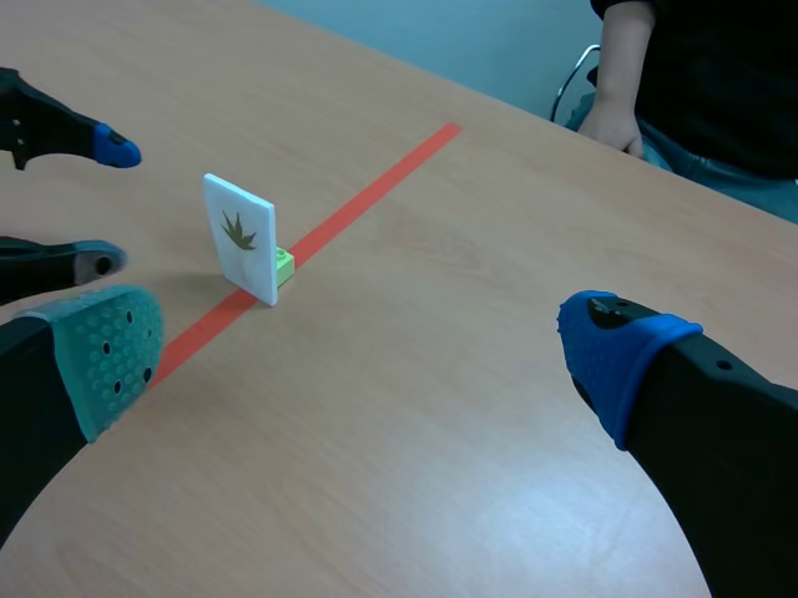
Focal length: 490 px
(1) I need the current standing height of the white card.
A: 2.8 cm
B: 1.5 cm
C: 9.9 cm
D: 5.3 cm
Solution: C
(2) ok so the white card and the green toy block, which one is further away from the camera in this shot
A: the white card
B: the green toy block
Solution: B
